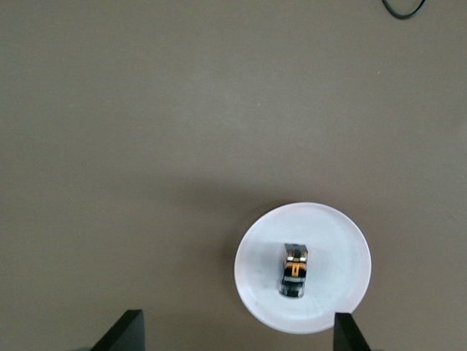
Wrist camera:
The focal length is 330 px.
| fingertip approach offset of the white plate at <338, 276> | 28.3 cm. |
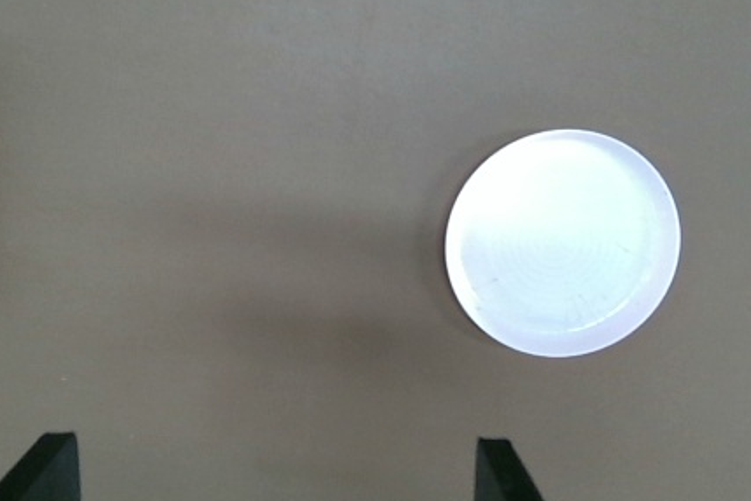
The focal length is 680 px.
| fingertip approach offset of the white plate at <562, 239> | 38.7 cm. |
